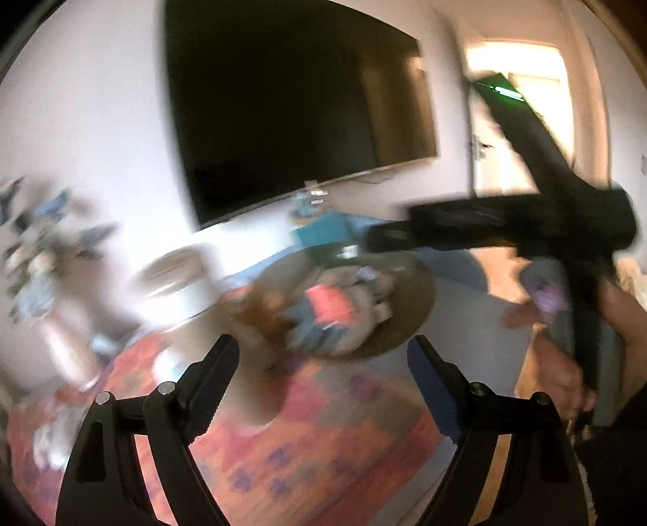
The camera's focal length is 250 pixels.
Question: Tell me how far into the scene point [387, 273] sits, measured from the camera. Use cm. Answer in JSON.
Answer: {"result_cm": 39.4}

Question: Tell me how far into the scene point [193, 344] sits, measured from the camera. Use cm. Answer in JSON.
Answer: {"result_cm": 15.4}

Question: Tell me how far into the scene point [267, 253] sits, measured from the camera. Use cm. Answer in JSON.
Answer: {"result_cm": 60.7}

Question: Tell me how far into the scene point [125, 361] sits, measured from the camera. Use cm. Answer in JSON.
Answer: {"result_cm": 32.4}

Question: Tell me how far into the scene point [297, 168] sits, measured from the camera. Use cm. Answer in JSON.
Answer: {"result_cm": 47.7}

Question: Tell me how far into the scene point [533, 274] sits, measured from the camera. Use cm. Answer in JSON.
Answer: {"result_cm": 10.7}

